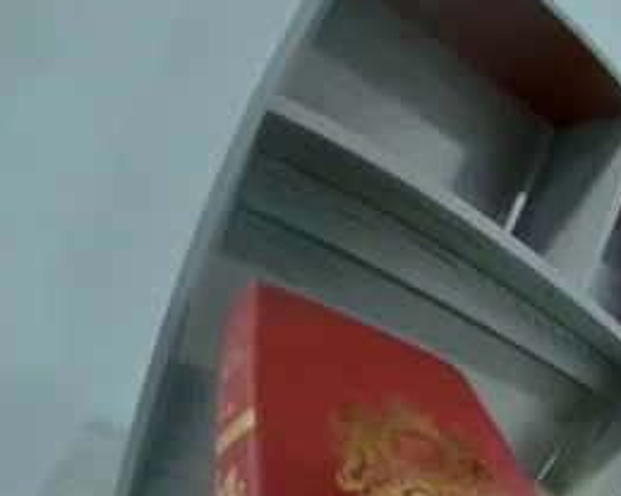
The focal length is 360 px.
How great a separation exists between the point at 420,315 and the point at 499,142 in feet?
0.74

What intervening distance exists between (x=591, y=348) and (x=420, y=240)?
1.058 ft

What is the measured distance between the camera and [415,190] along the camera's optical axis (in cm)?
25.8

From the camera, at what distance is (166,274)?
1.177 ft

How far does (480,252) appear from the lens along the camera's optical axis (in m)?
0.32

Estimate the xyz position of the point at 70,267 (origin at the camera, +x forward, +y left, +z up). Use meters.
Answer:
(0.340, 0.243, -0.007)

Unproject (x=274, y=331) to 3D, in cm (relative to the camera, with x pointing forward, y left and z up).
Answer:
(13.7, 1.4, -3.2)

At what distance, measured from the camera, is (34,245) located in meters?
0.33

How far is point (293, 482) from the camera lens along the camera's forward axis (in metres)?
0.09

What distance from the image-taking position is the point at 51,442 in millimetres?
334

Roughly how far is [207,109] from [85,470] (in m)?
0.36

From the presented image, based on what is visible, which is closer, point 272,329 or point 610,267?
point 272,329

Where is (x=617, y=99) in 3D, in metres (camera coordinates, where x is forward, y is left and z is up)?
(0.304, -0.294, 0.169)

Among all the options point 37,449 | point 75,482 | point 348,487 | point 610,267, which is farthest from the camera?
point 610,267

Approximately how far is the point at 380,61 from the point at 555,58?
0.17m

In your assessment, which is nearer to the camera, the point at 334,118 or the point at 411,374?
the point at 411,374

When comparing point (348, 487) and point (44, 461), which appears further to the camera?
point (44, 461)

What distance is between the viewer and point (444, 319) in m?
0.41

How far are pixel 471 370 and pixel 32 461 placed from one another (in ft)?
1.88

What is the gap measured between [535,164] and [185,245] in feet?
1.36

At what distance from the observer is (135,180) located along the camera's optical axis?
35.1cm

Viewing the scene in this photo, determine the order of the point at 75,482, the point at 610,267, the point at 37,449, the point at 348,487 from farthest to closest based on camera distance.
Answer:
1. the point at 610,267
2. the point at 37,449
3. the point at 75,482
4. the point at 348,487

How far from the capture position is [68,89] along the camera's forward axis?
33.3 cm
